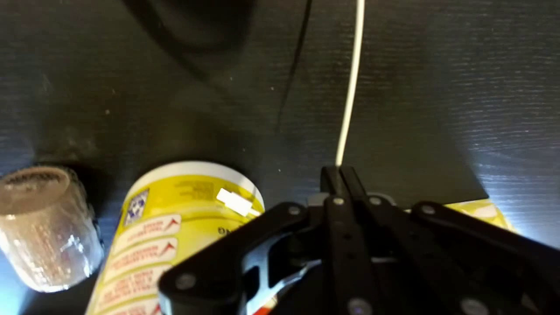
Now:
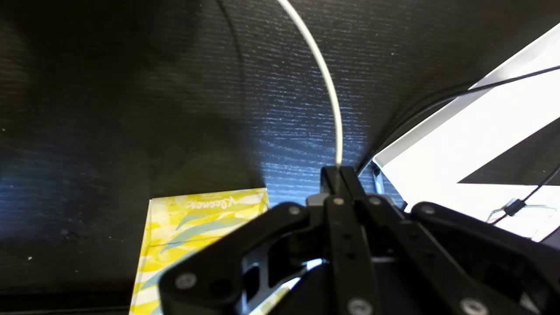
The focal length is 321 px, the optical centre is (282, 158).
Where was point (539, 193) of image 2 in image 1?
out of view
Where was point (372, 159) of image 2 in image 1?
out of view
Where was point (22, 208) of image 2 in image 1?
hidden
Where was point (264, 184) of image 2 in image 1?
[487, 196]
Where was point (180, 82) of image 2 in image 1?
[443, 107]
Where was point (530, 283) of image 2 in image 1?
on the gripper
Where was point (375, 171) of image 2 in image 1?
out of view
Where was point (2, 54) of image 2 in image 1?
[301, 104]
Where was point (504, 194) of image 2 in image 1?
out of view
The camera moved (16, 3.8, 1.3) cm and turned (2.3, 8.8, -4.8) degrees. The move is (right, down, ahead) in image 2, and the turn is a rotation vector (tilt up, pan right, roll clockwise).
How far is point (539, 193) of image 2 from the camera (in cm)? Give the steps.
Same point in image 1: out of view, so can't triangulate
Estimated depth ≈ 43.4 cm
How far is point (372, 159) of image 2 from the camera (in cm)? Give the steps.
Same point in image 1: out of view, so can't triangulate
Estimated depth ≈ 32.6 cm
